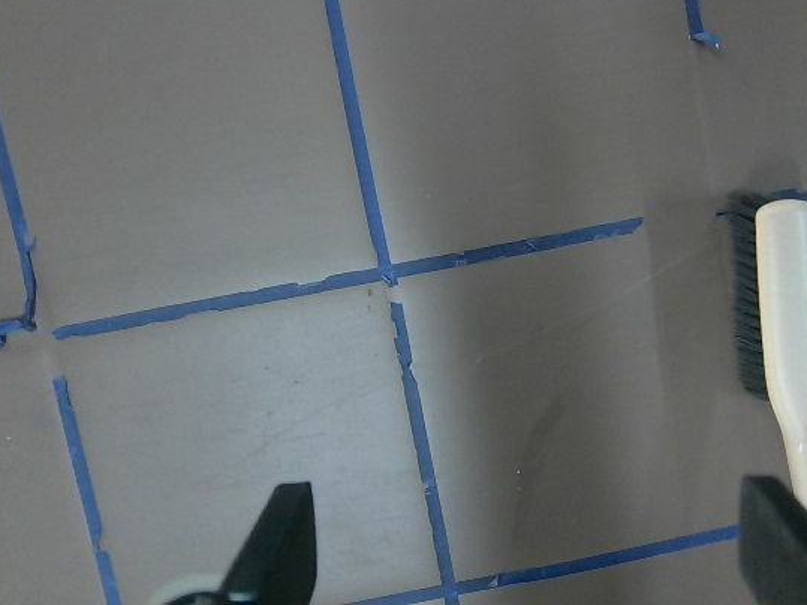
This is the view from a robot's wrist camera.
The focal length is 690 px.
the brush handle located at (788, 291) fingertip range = 36.1 cm
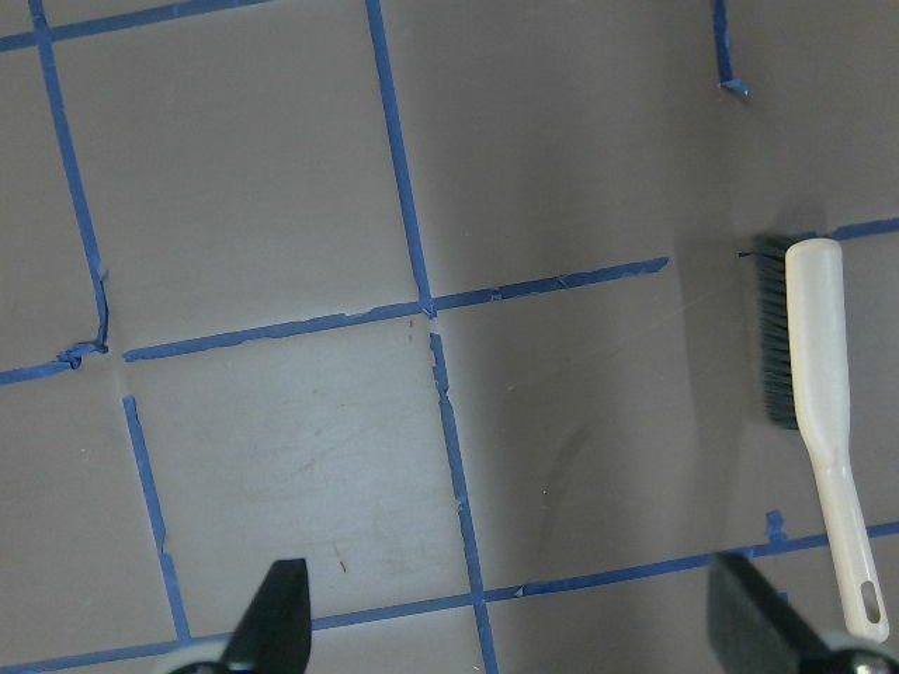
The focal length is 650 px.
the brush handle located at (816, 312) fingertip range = 38.7 cm
